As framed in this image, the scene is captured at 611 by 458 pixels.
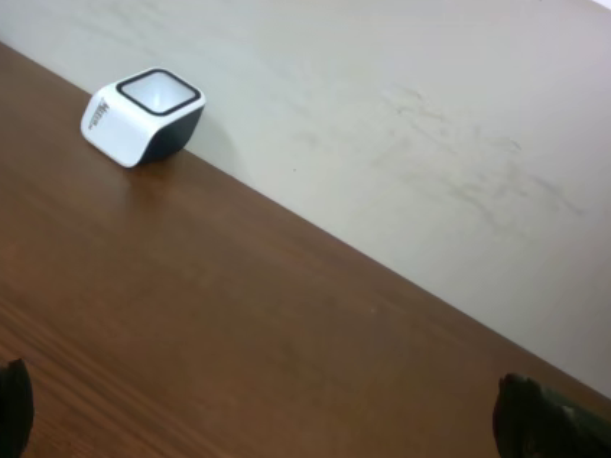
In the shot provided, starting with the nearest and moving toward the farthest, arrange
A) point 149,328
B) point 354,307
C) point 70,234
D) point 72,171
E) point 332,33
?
point 149,328 → point 70,234 → point 72,171 → point 354,307 → point 332,33

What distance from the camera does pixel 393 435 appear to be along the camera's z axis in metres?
0.38

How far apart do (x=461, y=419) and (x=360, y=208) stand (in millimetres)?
281

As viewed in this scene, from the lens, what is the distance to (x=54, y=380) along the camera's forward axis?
0.856 feet

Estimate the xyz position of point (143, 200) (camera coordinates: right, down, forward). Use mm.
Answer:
(-170, -30, 476)

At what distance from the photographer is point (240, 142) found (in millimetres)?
625

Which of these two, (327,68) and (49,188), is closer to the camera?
(49,188)

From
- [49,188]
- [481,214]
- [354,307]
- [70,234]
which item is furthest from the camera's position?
[481,214]

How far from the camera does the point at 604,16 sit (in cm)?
51.5

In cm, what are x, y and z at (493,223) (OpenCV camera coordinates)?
(23.1, -0.7, 61.2)

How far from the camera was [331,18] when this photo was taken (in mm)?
553

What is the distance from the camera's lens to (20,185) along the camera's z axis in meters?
0.39

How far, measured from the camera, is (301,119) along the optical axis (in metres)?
0.60

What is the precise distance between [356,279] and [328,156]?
16.2cm

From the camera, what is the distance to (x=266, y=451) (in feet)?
0.99

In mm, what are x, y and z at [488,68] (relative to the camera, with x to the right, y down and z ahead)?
(203, -180, 548)

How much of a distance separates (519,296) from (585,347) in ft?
0.36

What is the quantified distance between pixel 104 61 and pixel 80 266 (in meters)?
0.39

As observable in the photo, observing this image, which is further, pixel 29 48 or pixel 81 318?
pixel 29 48

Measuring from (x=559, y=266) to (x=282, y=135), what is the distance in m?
0.38

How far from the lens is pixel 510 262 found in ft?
2.06

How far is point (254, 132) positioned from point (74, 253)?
12.61 inches

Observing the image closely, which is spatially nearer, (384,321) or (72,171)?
(72,171)
